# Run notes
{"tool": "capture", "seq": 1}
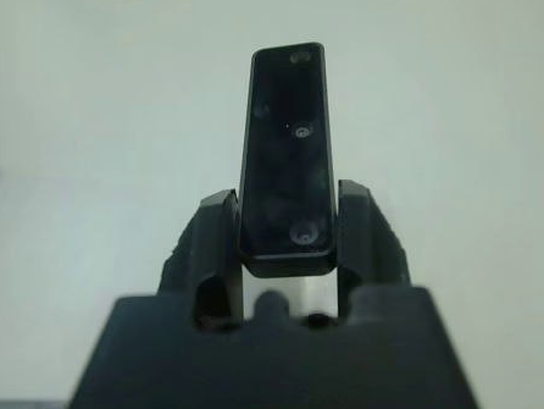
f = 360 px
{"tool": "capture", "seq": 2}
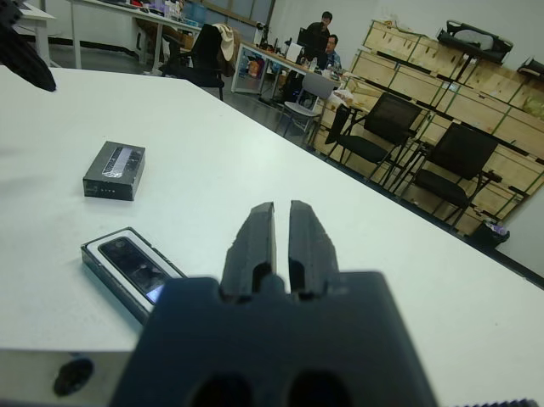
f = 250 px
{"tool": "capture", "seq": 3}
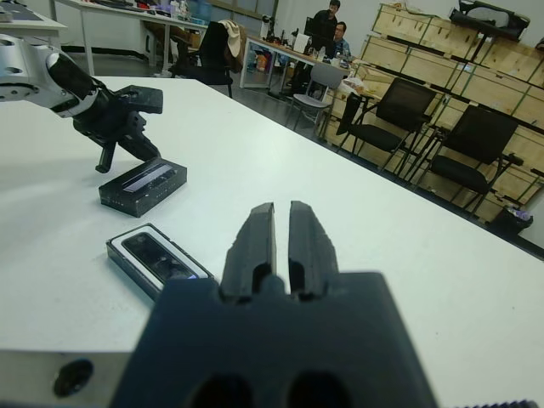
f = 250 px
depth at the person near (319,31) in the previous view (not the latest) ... 3.381 m.
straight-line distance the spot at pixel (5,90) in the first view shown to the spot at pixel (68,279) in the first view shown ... 0.152 m.
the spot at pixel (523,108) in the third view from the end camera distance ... 0.216 m.
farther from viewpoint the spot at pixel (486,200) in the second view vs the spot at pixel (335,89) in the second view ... The spot at pixel (335,89) in the second view.
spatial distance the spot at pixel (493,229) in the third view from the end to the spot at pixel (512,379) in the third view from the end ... 0.063 m.
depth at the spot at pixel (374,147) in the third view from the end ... 0.186 m.
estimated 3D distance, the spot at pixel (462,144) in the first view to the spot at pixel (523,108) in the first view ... 0.063 m.
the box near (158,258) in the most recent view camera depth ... 0.251 m.
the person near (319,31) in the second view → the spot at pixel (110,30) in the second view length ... 2.846 m.
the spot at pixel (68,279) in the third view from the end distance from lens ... 0.130 m.
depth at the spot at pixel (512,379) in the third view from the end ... 0.107 m.
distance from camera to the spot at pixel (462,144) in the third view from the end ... 0.190 m.
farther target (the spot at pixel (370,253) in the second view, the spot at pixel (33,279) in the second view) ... The spot at pixel (370,253) in the second view.
